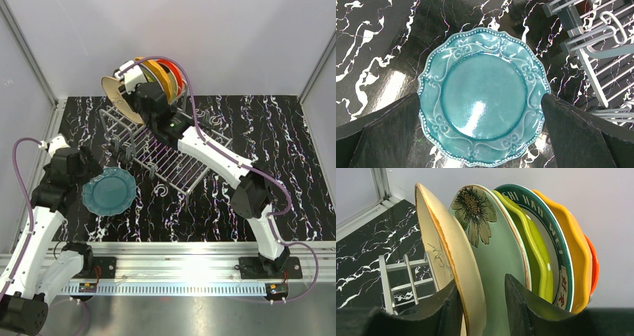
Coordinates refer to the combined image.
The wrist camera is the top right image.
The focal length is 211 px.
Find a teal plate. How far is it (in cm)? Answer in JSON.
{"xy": [483, 96], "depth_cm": 33.0}
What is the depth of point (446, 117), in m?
0.312
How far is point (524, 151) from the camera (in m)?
0.349
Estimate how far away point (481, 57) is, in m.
0.329
